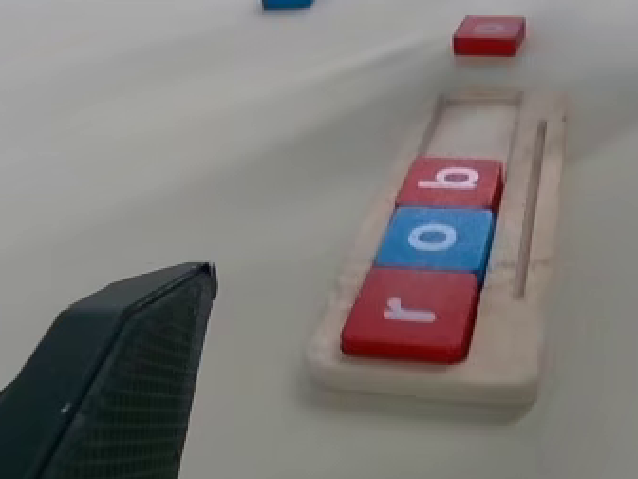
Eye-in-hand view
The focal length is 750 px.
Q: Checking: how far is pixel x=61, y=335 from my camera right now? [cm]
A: About 7.6 centimeters from the camera.
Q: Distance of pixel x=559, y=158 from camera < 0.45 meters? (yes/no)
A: Yes.
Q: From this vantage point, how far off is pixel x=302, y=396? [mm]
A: Looks like 186 millimeters.
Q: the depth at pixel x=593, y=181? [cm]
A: The camera is 24.1 centimeters from pixel x=593, y=181.
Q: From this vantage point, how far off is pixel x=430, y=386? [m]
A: About 0.172 meters from the camera.
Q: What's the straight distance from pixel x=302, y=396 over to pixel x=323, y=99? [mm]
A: Roughly 171 millimeters in a straight line.
